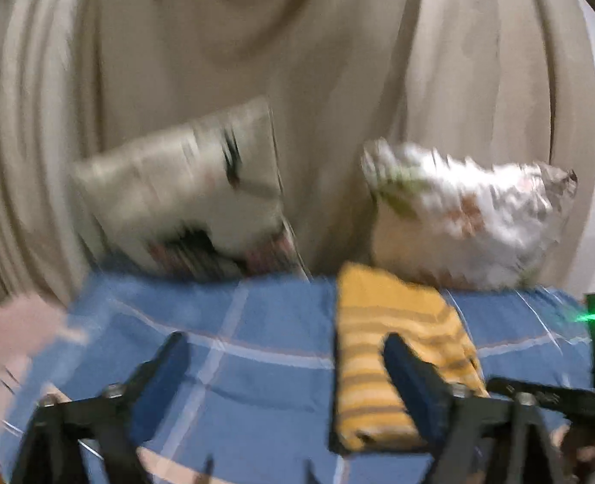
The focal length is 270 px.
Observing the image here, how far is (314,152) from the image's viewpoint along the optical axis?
1.344 feet

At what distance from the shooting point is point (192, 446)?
0.213m

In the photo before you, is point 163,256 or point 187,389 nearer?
point 187,389

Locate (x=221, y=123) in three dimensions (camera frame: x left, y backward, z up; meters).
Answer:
(0.100, -0.319, 0.160)

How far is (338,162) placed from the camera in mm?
413

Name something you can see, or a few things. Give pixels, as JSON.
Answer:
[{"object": "striped garment", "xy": [378, 359]}]

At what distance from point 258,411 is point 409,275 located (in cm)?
36.4

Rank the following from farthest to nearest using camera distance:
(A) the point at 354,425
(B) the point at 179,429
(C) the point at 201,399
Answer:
1. (C) the point at 201,399
2. (B) the point at 179,429
3. (A) the point at 354,425

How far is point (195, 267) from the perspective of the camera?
44.3 cm

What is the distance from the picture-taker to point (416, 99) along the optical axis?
1.162 feet

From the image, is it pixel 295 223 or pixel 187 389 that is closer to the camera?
pixel 187 389

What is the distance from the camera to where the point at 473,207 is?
365mm

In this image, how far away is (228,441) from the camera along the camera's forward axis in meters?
0.226

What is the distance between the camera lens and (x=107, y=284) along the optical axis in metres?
0.438

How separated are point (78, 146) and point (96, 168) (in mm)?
105

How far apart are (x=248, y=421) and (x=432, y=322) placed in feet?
0.929

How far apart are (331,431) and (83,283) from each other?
553 millimetres

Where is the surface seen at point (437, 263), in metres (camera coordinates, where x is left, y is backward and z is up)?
(-0.258, -0.439, -0.035)
